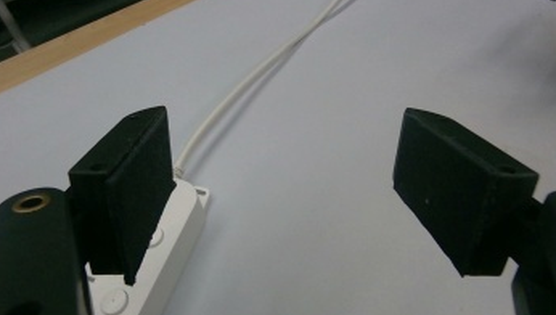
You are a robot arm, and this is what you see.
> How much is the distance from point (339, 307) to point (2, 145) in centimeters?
32.5
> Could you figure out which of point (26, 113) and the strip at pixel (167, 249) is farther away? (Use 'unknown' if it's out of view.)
point (26, 113)
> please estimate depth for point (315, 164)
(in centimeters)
29.7
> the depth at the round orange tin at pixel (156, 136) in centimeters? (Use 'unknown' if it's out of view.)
unknown
